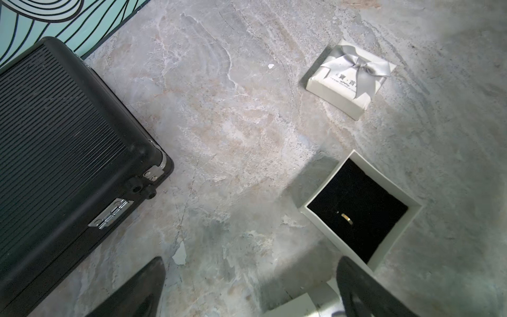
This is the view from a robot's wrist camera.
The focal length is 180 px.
**Say whether the open box at pixel (357, 209) is left of the gripper.**
No

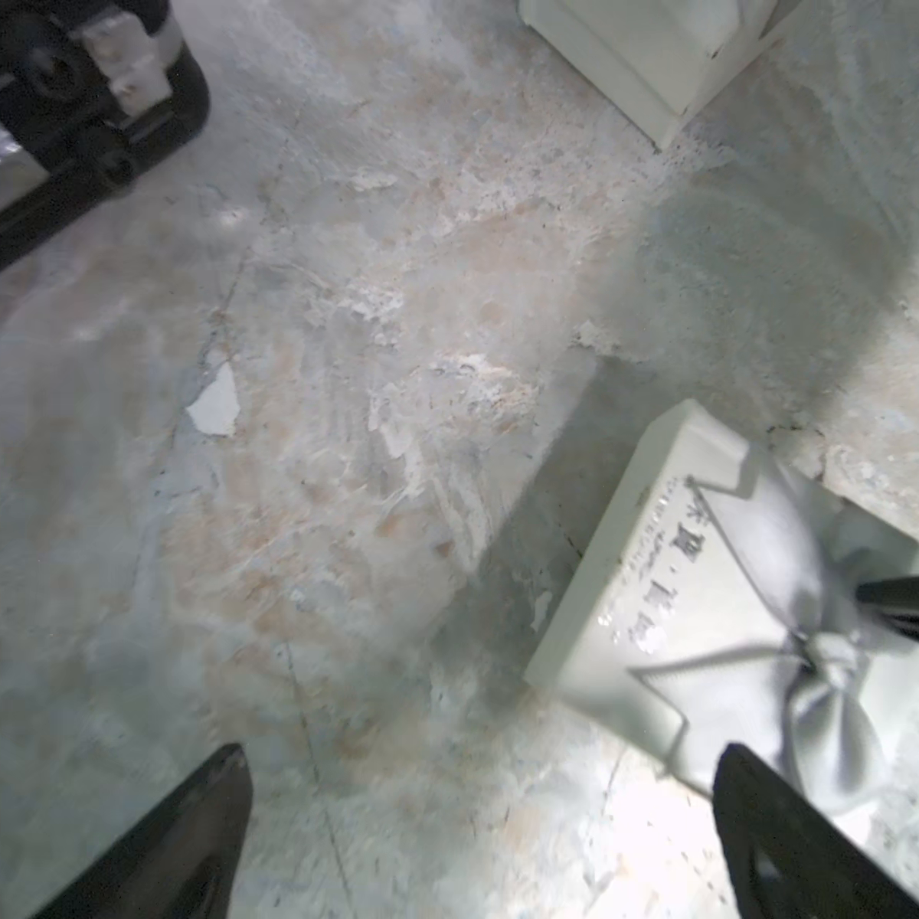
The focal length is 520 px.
**Say whether the grey bow at pixel (780, 555) is left of the gripper.**
No

